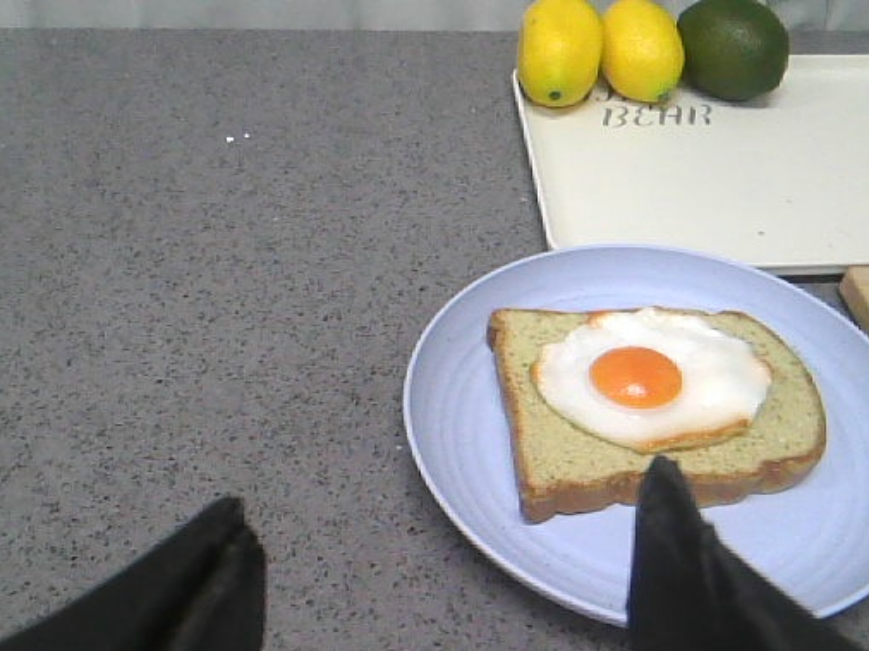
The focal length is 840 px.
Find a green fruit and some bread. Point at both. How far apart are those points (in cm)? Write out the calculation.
Green fruit: pixel (735, 42), depth ≈ 59.1 cm
Bread: pixel (569, 471), depth ≈ 34.8 cm
Gap in the image plane ≈ 30.8 cm
Depth gap = 59.1 - 34.8 = 24.3 cm
Straight-line distance = √(gap in the image plane² + depth gap²) = √(30.8² + 24.3²) = 39.2 cm
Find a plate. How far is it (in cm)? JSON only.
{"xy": [832, 536], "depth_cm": 35.0}
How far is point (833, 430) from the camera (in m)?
0.39
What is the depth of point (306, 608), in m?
0.33
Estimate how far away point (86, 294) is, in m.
0.46
